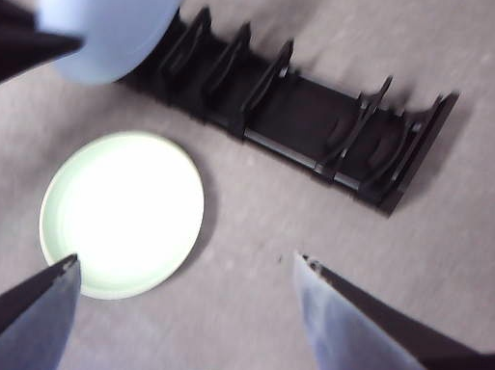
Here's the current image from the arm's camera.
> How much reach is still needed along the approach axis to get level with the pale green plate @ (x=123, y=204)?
Looks like 374 millimetres.
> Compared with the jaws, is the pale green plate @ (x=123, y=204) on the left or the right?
From what I can see, left.
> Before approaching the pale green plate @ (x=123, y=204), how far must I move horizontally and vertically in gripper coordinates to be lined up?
You'd move 89 millimetres to the left and 148 millimetres down.
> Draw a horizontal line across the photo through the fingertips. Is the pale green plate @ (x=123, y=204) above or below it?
The pale green plate @ (x=123, y=204) appears above the fingertips in the photo.
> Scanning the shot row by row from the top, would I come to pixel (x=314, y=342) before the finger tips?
No.
